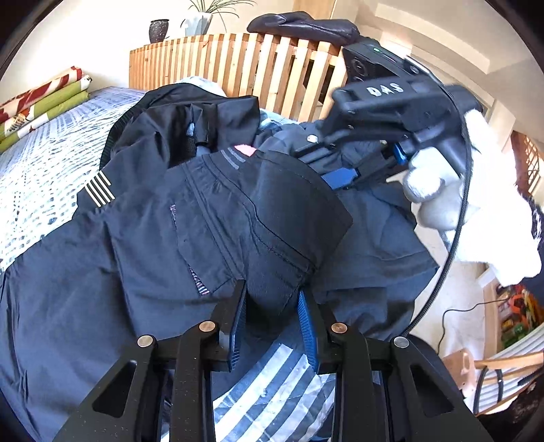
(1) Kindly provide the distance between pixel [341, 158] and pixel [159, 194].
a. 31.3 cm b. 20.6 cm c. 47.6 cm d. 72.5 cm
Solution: b.
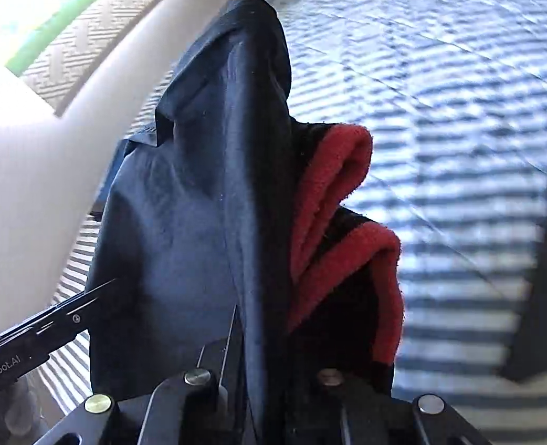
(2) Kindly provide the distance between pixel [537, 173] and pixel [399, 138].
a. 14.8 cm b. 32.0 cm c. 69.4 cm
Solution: a.
